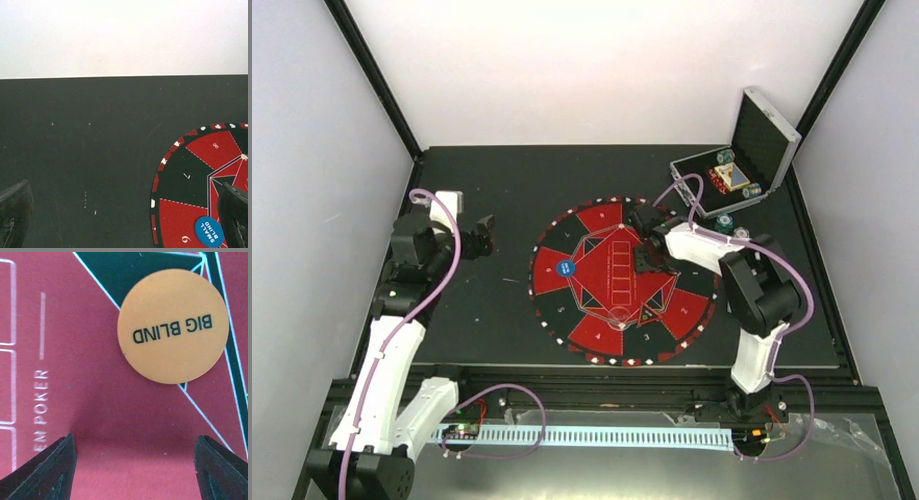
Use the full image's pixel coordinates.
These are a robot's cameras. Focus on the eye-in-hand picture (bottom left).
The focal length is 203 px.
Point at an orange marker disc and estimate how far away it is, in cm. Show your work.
Pixel: (173, 325)
Endpoints: (173, 269), (173, 383)
Apparent size = 383 - 269 = 114 px
Real size ≈ 4.9 cm
Distance = focal length * real size / apparent size = 203 * 4.9 / 114 = 8.7 cm
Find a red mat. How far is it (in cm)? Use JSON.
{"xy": [94, 407], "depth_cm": 9.6}
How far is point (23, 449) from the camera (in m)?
0.098
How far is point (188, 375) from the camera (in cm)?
9.2
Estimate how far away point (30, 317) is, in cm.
8.8
